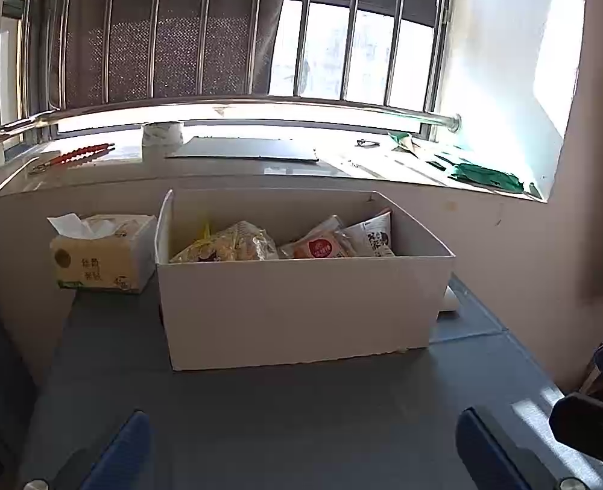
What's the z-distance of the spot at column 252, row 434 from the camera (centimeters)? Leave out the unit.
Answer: 27.9
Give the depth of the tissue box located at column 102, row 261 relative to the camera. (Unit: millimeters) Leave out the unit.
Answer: 423
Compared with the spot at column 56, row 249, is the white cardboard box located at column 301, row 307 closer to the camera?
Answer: Yes.
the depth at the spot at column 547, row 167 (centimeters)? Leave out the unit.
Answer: 69.1
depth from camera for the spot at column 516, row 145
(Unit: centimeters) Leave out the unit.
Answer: 78.4
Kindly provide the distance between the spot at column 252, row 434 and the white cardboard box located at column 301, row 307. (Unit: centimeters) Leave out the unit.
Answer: 12.1
